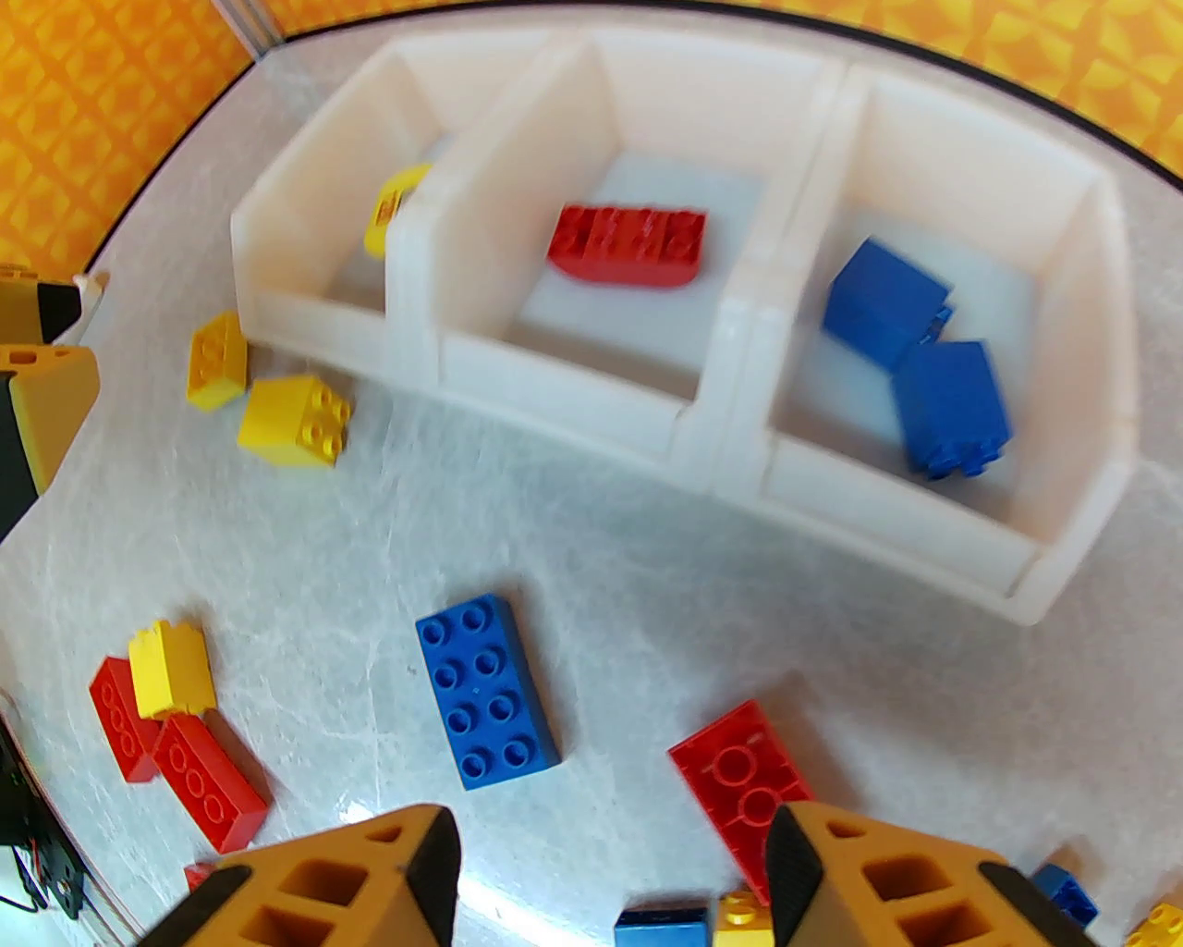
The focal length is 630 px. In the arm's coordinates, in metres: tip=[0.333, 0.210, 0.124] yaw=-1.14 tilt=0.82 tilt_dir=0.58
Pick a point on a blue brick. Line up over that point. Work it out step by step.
Blue brick: pixel (494, 725)
Where the gripper would land: (659, 760)
Gap right in the picture ≈ -0.055 m
Gap up in the picture ≈ 0.012 m
Picture right, in the arm's axes = (cos(yaw), sin(yaw)) = (cos(-1.14), sin(-1.14)) = (0.418, -0.909)
Picture up, in the arm's axes = (-sin(yaw), cos(yaw)) = (0.909, 0.418)
Move = gap right × picture right + gap up × picture up = -0.055 × (0.418, -0.909) + 0.012 × (0.909, 0.418) = (-0.012, 0.055) m
Target = tip + move = (0.333, 0.210) + (-0.012, 0.055) = (0.321, 0.265) m
Length of the move = √((-0.012)² + 0.055²) = 0.056 m
Lined up before the move (within 0.02 m)? 0.056 ≥ 0.02, so no
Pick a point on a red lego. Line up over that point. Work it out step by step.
Red lego: pixel (737, 768)
Where the gripper would land: (659, 760)
Gap right in the picture ≈ 0.026 m
Gap up in the picture ≈ -0.002 m
Picture right, in the arm's axes = (cos(yaw), sin(yaw)) = (cos(-1.14), sin(-1.14)) = (0.418, -0.909)
Picture up, in the arm's axes = (-sin(yaw), cos(yaw)) = (0.909, 0.418)
Move = gap right × picture right + gap up × picture up = 0.026 × (0.418, -0.909) + (-0.002) × (0.909, 0.418) = (0.009, -0.024) m
Target = tip + move = (0.333, 0.210) + (0.009, -0.024) = (0.342, 0.186) m
Length of the move = √(0.009² + (-0.024)²) = 0.026 m
Lined up before the move (within 0.02 m)? 0.026 ≥ 0.02, so no
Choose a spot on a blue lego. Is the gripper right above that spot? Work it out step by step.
Blue lego: pixel (884, 307)
Where the gripper would land: (659, 760)
Gap right in the picture ≈ 0.089 m
Gap up in the picture ≈ 0.146 m
Picture right, in the arm's axes = (cos(yaw), sin(yaw)) = (cos(-1.14), sin(-1.14)) = (0.418, -0.909)
Picture up, in the arm's axes = (-sin(yaw), cos(yaw)) = (0.909, 0.418)
Move = gap right × picture right + gap up × picture up = 0.089 × (0.418, -0.909) + 0.146 × (0.909, 0.418) = (0.170, -0.020) m
Target = tip + move = (0.333, 0.210) + (0.170, -0.020) = (0.503, 0.190) m
Length of the move = √(0.170² + (-0.020)²) = 0.171 m
Lined up (within 0.02 m)? 0.171 ≥ 0.02, so no
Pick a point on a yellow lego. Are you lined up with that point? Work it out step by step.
Yellow lego: pixel (170, 662)
Where the gripper would land: (659, 760)
Gap right in the picture ≈ -0.217 m
Gap up in the picture ≈ 0.024 m
Picture right, in the arm's axes = (cos(yaw), sin(yaw)) = (cos(-1.14), sin(-1.14)) = (0.418, -0.909)
Picture up, in the arm's axes = (-sin(yaw), cos(yaw)) = (0.909, 0.418)
Move = gap right × picture right + gap up × picture up = -0.217 × (0.418, -0.909) + 0.024 × (0.909, 0.418) = (-0.069, 0.207) m
Target = tip + move = (0.333, 0.210) + (-0.069, 0.207) = (0.264, 0.417) m
Length of the move = √((-0.069)² + 0.207²) = 0.218 m
Lined up (within 0.02 m)? 0.218 ≥ 0.02, so no
